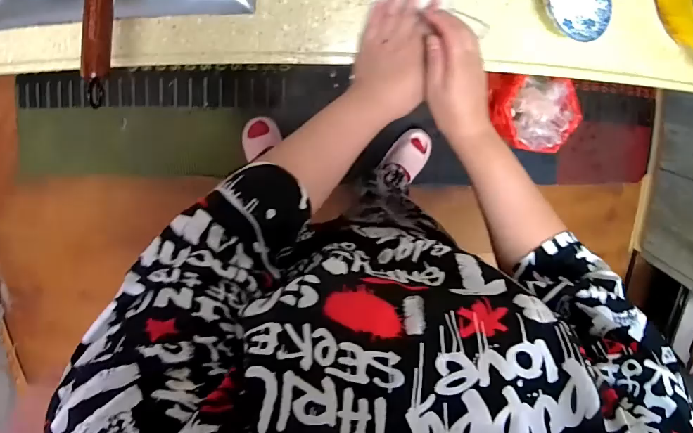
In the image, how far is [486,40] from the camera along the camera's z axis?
0.53 meters

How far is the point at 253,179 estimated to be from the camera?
38.3 centimetres

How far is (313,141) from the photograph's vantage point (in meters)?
0.44

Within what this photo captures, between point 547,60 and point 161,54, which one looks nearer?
point 161,54

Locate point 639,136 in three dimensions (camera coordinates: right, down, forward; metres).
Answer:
(1.246, -0.274, 1.517)

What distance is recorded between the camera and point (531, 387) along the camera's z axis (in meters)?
0.24

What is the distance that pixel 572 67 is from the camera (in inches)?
22.01

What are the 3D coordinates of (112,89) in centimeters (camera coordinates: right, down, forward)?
(-80.0, -40.9, 128.6)

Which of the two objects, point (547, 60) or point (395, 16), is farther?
point (547, 60)

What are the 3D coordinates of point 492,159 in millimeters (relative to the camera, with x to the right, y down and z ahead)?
(158, -57, 450)

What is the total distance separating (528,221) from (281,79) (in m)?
1.07

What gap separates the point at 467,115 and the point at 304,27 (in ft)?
0.75

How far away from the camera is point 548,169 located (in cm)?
153.0

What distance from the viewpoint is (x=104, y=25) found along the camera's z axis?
13.11 inches

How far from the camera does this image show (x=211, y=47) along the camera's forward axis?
502mm

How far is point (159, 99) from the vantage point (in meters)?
1.30

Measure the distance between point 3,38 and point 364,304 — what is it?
2.035 feet

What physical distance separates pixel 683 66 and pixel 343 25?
2.017ft

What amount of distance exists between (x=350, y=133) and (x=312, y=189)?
0.08 m

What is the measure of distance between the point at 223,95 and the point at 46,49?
87.1 centimetres
